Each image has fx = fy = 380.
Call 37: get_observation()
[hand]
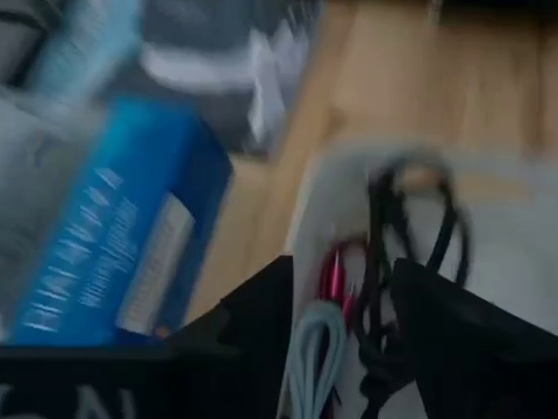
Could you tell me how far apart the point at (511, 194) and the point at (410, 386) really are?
Roughly 13.1 cm.
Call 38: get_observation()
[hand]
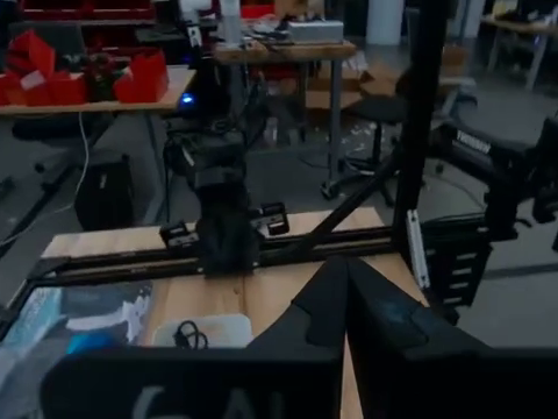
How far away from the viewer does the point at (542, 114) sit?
Roughly 377.2 cm.
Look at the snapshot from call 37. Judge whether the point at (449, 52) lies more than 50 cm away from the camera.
No.
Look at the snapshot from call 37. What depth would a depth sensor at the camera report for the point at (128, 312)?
Roughly 17.9 cm.
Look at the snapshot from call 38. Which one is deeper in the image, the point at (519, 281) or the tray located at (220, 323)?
The point at (519, 281).
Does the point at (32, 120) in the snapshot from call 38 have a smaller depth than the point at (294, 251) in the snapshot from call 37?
No.
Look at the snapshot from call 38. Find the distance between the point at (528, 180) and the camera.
Roughly 73.4 cm.
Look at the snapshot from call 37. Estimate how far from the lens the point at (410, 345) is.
Roughly 9.0 cm.
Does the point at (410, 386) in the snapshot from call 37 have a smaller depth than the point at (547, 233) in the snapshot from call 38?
Yes.
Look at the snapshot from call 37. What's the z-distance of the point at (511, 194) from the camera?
Roughly 22.1 cm.
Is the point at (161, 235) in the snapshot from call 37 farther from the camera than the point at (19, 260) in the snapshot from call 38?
No.
